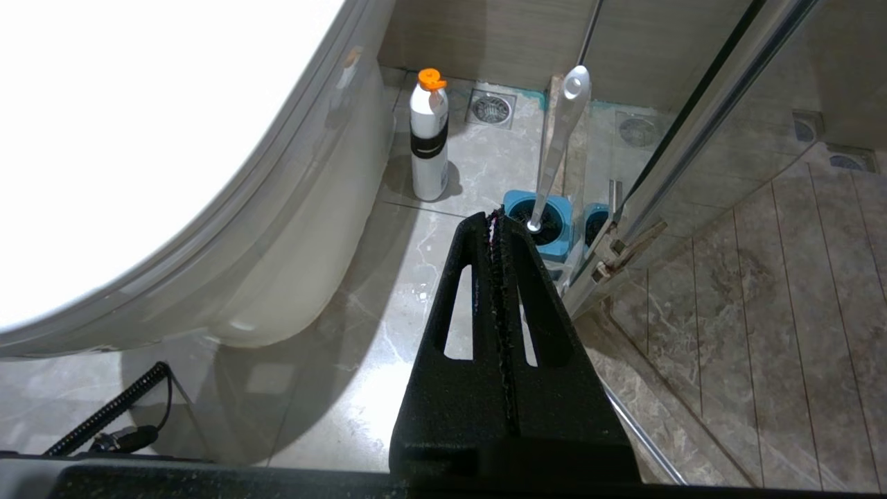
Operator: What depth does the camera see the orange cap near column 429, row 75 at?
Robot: approximately 61.4 cm
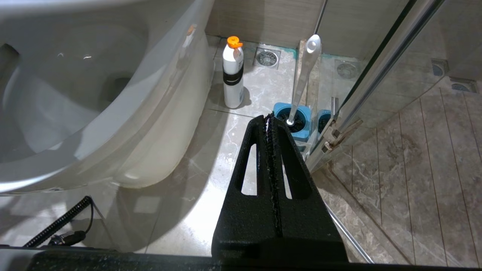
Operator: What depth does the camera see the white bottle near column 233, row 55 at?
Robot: approximately 63.5 cm
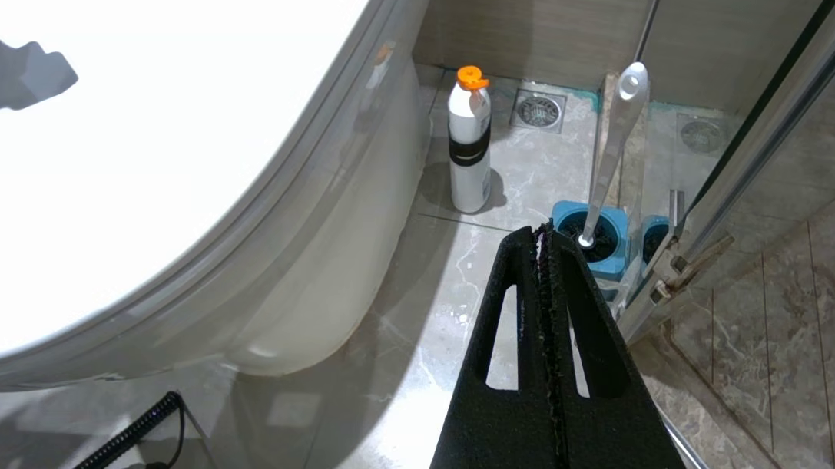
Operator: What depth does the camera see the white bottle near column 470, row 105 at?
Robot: approximately 63.5 cm
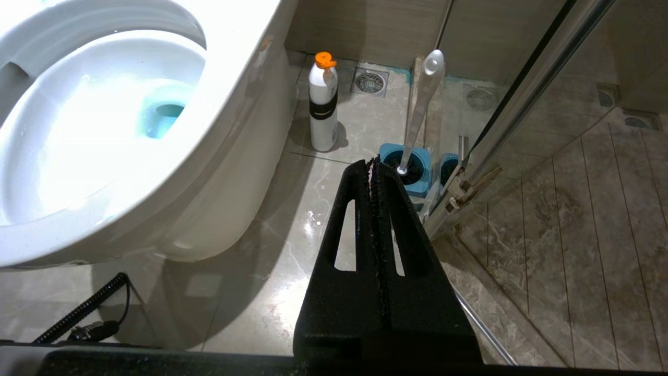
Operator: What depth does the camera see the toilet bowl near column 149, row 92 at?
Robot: approximately 60.8 cm
